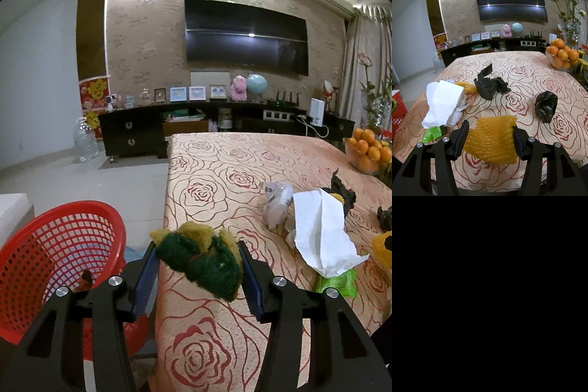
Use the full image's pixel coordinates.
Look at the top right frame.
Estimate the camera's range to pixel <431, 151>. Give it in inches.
2.4 in
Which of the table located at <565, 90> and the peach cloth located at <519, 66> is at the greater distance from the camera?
The peach cloth
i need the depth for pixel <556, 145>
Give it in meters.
0.059 m
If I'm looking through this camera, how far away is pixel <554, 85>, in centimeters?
24.6 cm
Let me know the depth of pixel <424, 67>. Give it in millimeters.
1937 mm
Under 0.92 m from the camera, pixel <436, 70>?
No
